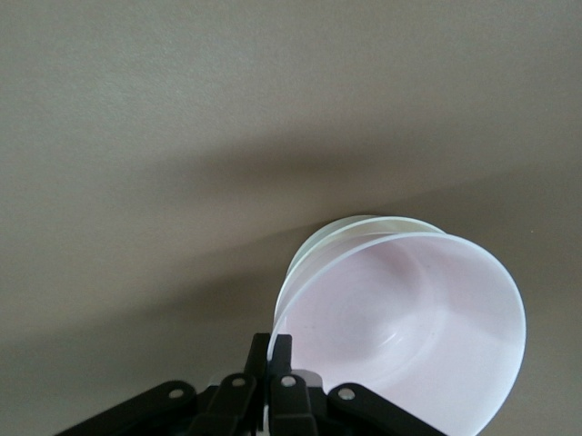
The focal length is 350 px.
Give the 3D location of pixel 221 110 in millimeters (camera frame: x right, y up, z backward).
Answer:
(-40, 62, -194)

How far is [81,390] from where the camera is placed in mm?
232

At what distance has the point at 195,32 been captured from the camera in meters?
0.18

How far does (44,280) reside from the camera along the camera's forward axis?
0.681 ft

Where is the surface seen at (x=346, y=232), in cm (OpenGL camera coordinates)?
(3.0, -0.6, -20.1)

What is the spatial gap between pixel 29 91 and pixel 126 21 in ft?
0.20

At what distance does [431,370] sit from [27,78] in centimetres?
26.3

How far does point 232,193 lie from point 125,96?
7.6 cm

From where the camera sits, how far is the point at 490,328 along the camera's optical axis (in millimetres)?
174

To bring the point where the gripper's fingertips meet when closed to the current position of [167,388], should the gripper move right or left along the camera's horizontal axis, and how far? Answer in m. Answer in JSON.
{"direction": "left", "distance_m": 0.029}

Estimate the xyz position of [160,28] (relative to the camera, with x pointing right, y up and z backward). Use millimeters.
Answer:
(-68, 99, -179)

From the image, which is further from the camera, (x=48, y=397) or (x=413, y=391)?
(x=48, y=397)

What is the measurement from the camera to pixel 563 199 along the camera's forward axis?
0.24 m

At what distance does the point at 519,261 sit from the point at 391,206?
111 mm

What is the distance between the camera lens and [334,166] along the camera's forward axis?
0.697 ft

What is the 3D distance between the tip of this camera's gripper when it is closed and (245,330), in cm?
7.7

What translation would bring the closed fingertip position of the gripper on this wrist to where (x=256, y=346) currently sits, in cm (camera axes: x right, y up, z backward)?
(-0.5, 1.0, 1.7)

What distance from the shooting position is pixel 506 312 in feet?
0.54

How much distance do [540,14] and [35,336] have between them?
0.36 metres

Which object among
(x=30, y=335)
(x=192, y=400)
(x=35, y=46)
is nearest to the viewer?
(x=192, y=400)

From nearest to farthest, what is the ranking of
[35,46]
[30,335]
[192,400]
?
[192,400], [35,46], [30,335]

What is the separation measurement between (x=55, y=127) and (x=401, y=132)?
7.61 inches

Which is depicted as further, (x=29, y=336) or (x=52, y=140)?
(x=29, y=336)

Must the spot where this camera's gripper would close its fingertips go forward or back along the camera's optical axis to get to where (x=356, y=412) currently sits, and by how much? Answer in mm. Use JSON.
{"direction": "back", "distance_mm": 64}

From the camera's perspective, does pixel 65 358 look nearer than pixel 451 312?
No

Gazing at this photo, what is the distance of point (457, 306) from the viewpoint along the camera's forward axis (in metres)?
0.19

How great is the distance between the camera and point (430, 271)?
201mm
